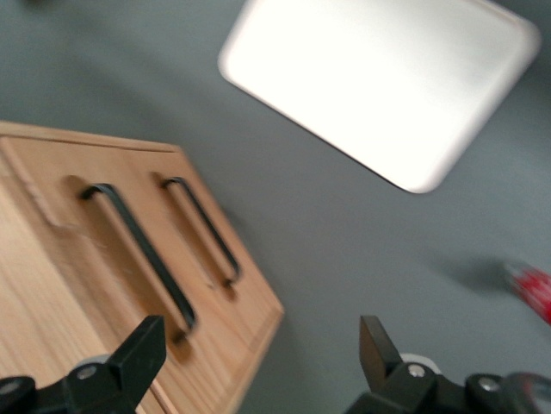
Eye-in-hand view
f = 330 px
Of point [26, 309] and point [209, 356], point [26, 309] is higher.
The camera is 532 millimeters above the table.
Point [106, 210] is 255 millimeters above the table.
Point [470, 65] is 0 millimeters above the table.
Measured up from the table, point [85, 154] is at 236 millimeters.
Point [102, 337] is 336 millimeters above the table.
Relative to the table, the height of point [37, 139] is 283 millimeters.
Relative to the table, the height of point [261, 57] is 0 millimeters.
